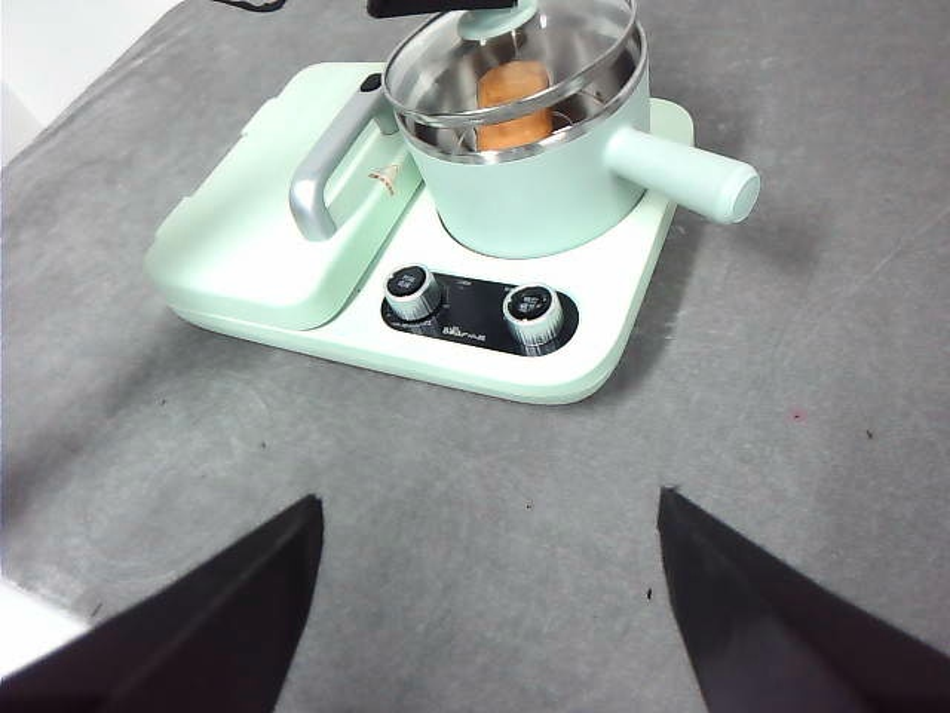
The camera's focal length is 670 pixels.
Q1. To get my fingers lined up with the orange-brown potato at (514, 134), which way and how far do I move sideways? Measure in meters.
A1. Right: 0.015 m

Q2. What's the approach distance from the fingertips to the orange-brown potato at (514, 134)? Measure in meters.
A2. 0.285 m

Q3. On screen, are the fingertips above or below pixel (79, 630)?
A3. Above

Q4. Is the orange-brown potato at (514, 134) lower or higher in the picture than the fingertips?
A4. Higher

